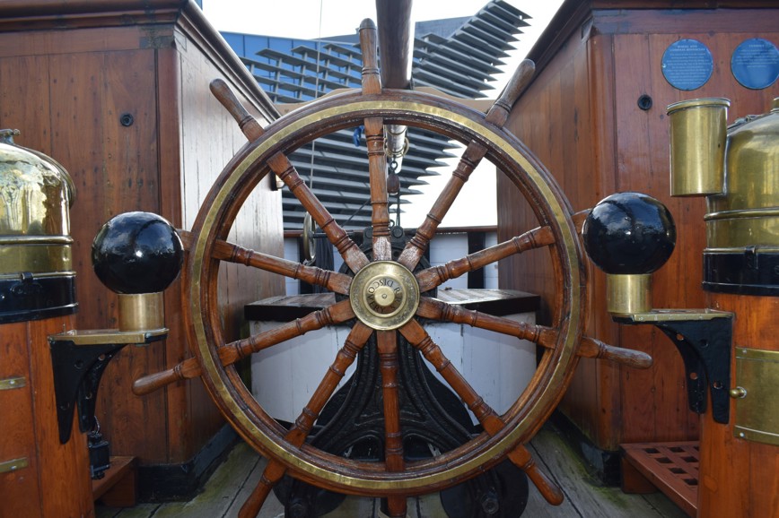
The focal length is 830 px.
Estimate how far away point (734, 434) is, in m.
1.79
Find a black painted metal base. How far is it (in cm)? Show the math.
Position in the image: (702, 357)
Opposite edges: (680, 311), (729, 418)
Span in pixels = sqrt((729 - 680)^2 + (418 - 311)^2) = 118 px
True span: about 26.0 cm
Distance = focal length * true span / span in pixels = 830 * 26.0 / 118 = 182.9 cm
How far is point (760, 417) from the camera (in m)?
1.74
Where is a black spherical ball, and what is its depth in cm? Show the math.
Position in the image: (136, 254)
Opposite edges: (91, 254), (183, 252)
Span in pixels = sqrt((183 - 91)^2 + (254 - 252)^2) = 92 px
True span: about 20.3 cm
Distance = focal length * true span / span in pixels = 830 * 20.3 / 92 = 183.1 cm
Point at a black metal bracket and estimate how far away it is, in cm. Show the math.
Position in the image: (85, 371)
Opposite edges: (59, 441), (112, 331)
Span in pixels = sqrt((112 - 59)^2 + (441 - 331)^2) = 122 px
True span: about 27.5 cm
Distance = focal length * true span / span in pixels = 830 * 27.5 / 122 = 187.1 cm
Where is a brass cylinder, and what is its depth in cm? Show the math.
Position in the image: (697, 146)
Opposite edges: (694, 195), (701, 99)
Span in pixels = sqrt((701 - 694)^2 + (195 - 99)^2) = 96 px
True span: about 21.0 cm
Distance = focal length * true span / span in pixels = 830 * 21.0 / 96 = 181.6 cm
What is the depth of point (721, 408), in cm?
181.4
